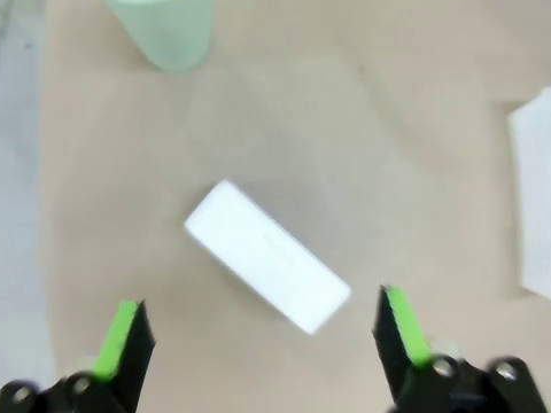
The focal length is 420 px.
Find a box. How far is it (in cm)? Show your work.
Position in the image: (265, 256)
Endpoints: (202, 201), (332, 316)
Size in the image = √((332 - 202)² + (316 - 201)²) = 174 px
Actual size ≈ 13.4 cm
Distance = focal length · actual size / size in the image = 420 · 13.4 / 174 = 32.3 cm
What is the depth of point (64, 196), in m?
0.382
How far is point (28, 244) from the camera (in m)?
1.218
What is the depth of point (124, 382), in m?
0.103
